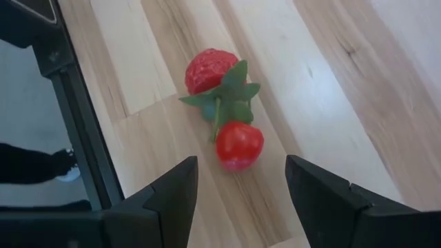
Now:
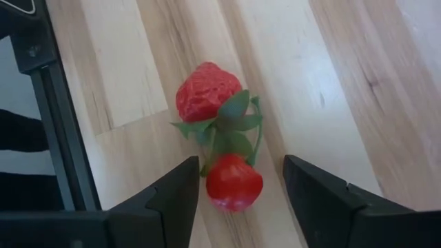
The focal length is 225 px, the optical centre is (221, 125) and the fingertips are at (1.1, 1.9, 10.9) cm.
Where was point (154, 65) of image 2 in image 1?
[161, 57]
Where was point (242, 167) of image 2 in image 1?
[245, 127]
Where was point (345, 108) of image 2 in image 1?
[331, 76]
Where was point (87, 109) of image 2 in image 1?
[104, 102]
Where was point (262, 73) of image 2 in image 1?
[256, 55]
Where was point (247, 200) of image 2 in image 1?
[252, 156]
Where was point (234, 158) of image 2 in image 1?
[237, 123]
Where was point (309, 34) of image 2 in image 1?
[291, 17]
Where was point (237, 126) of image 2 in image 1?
[238, 95]
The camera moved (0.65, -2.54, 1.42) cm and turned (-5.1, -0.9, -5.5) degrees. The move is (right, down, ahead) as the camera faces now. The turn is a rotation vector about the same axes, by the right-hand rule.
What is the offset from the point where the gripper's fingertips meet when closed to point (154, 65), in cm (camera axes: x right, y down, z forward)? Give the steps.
In image 1: (161, 57)
Lens distortion: small
Corrected for the turn = (161, 57) rotated by (5.1, 0.9, 5.5) degrees = (171, 29)
Shift in y = 29 − 65 = -36 px
Pixels from centre = 29 − 125 = -96 px
Depth = (focal length × move down − pixels from centre × move ahead) / shift = (225 × (-2.54) − (-96) × 1.42) / (-36) = (-571.5 − (-136.32)) / (-36) = -435.18 / (-36) = 12.1 cm
Right of the camera = (x − centre x) × depth / focal length = (154 − 221) × 12.1 / 225 = -3.6 cm
Down from the camera = (y − centre y) × depth / focal length = (65 − 125) × 12.1 / 225 = -3.2 cm
Offset = (right, down, depth) − fingertips = (-3.6, -3.2, 12.1) − (1.1, 1.9, 10.9) = (-4.7, -5.1, 1.2) cm
Would closing now pinch that exact spot? no
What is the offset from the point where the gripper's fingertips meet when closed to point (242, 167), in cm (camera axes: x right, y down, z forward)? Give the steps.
In image 1: (245, 127)
Lens distortion: small
Corrected for the turn = (245, 127) rotated by (5.1, 0.9, 5.5) degrees = (249, 109)
Shift in y = 109 − 167 = -58 px
Pixels from centre = 109 − 125 = -16 px
Depth = (focal length × move down − pixels from centre × move ahead) / shift = (225 × (-2.54) − (-16) × 1.42) / (-58) = (-571.5 − (-22.72)) / (-58) = -548.78 / (-58) = 9.5 cm
Right of the camera = (x − centre x) × depth / focal length = (242 − 221) × 9.5 / 225 = 0.9 cm
Down from the camera = (y − centre y) × depth / focal length = (167 − 125) × 9.5 / 225 = 1.8 cm
Offset = (right, down, depth) − fingertips = (0.9, 1.8, 9.5) − (1.1, 1.9, 10.9) = (-0.2, -0.1, -1.4) cm
Would closing now pinch that exact spot? yes
